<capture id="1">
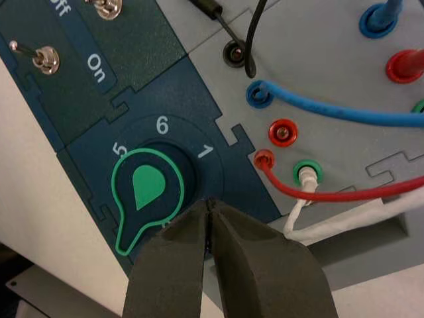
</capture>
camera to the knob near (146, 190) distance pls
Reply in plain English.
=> The z-distance from the camera to the knob near (146, 190) is 152 mm.
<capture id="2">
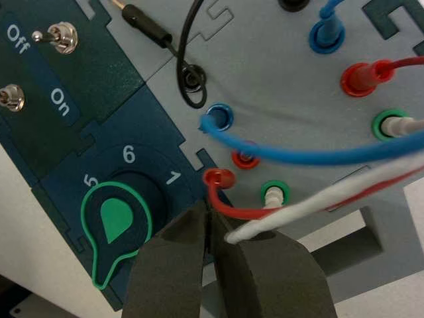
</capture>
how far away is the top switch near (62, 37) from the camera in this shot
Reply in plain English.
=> The top switch near (62, 37) appears at a camera distance of 153 mm.
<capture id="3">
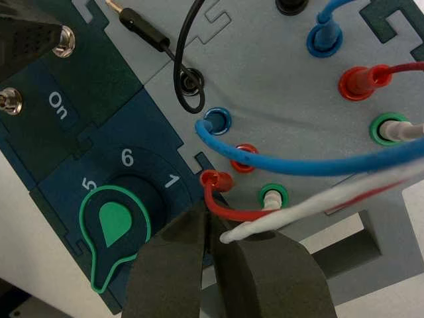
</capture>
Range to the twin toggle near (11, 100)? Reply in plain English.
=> The distance from the camera to the twin toggle near (11, 100) comes out to 168 mm.
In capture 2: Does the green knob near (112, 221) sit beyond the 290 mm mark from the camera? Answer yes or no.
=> no
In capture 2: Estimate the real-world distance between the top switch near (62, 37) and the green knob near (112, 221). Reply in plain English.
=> The distance from the top switch near (62, 37) to the green knob near (112, 221) is 108 mm.
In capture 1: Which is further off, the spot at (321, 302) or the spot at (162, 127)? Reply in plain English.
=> Of the spot at (321, 302) and the spot at (162, 127), the more remote from the camera is the spot at (162, 127).
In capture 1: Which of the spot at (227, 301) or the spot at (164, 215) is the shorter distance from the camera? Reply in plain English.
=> Of the spot at (227, 301) and the spot at (164, 215), the shallower in depth is the spot at (227, 301).
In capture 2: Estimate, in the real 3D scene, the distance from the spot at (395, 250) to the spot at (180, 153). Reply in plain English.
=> The estimated distance from the spot at (180, 153) to the spot at (395, 250) is 114 mm.
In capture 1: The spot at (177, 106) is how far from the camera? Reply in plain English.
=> The picture puts the spot at (177, 106) at a depth of 162 mm.
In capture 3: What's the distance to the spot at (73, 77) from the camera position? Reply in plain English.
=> Measured from the camera, the spot at (73, 77) is 159 mm away.
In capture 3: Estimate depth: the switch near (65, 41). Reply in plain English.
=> The camera depth at the switch near (65, 41) is 154 mm.
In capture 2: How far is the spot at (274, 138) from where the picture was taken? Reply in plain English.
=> The estimated depth of the spot at (274, 138) from the camera is 142 mm.
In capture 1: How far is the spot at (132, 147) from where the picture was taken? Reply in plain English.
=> The distance from the camera to the spot at (132, 147) is 171 mm.
